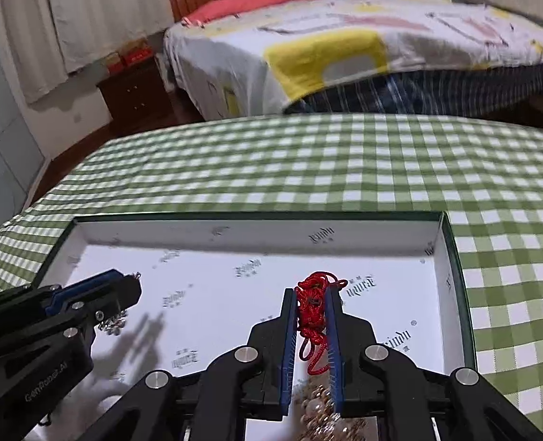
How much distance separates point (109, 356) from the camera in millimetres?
174

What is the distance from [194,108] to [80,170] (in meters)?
1.597

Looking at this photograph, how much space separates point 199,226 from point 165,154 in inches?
9.70

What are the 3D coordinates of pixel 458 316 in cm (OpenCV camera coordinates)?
(8.9, 4.7, 11.5)

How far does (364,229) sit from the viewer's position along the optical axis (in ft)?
0.569

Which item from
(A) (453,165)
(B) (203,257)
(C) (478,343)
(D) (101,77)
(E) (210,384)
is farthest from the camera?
(D) (101,77)

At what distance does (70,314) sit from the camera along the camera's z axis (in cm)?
10.8

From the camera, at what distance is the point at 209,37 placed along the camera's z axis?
0.665 meters

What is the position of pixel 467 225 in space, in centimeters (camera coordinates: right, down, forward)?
(14.6, 0.3, 18.3)

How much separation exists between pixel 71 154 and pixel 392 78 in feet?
8.134

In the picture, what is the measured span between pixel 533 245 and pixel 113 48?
248.1cm

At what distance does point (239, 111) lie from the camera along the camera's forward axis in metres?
0.595

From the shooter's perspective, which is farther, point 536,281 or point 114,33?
point 114,33

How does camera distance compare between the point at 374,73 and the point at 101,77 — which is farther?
the point at 101,77

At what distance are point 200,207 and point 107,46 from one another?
225.8 centimetres

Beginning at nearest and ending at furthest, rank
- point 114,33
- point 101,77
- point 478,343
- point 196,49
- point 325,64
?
point 478,343 < point 325,64 < point 196,49 < point 114,33 < point 101,77

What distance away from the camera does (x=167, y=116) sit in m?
1.966

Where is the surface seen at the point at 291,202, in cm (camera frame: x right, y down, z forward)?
(1.7, -1.5, 25.0)

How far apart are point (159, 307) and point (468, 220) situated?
240 mm

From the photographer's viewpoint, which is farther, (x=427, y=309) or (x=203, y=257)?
(x=203, y=257)

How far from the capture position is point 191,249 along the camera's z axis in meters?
0.227

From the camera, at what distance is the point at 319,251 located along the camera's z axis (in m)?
0.194

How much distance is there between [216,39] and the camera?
1.965 ft
